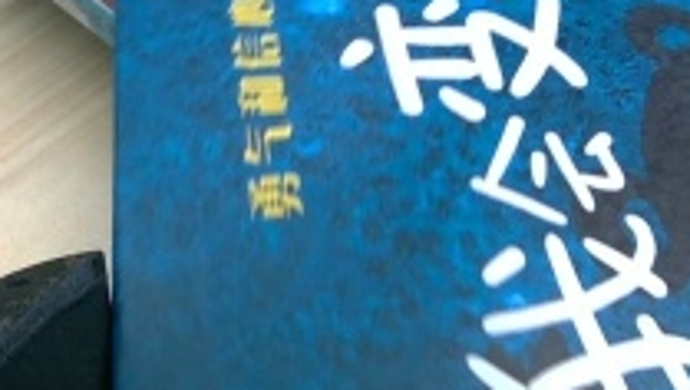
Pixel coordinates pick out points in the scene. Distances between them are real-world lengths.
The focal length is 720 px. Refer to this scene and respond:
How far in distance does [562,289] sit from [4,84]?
0.136 metres

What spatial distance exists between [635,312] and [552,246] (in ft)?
0.043

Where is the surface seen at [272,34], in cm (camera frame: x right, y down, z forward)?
(-1.1, -2.4, 10.9)

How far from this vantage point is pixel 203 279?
0.284 feet

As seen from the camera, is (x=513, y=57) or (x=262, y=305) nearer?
(x=262, y=305)

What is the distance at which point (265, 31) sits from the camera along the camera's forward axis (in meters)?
0.110

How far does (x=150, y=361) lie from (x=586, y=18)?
0.087 meters

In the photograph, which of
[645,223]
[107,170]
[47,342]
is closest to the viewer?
[47,342]

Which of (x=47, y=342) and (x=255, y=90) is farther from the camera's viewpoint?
(x=255, y=90)

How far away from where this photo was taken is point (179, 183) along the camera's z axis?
3.70 inches

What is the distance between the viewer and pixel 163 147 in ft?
0.319

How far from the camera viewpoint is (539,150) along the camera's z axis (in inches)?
3.91

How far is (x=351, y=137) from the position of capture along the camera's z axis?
0.099 meters

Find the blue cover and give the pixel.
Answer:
(447,242)

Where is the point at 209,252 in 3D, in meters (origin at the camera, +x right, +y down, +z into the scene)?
(-0.016, 0.007, 0.089)

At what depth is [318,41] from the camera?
0.109m

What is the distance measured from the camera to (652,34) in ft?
0.387
